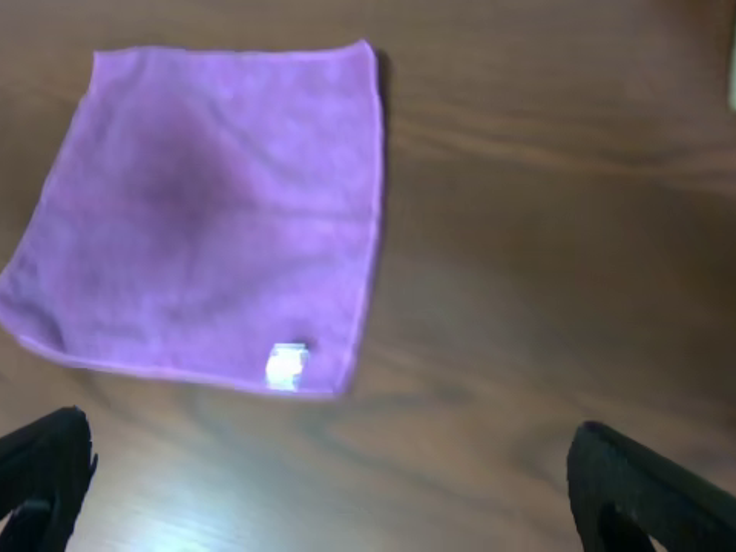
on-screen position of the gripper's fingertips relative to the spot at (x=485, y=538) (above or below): above
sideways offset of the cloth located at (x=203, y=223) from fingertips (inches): left 4.1
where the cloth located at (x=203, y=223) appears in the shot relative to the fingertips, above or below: above
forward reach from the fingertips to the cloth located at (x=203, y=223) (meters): 0.313
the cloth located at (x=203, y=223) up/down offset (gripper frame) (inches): down 2.3
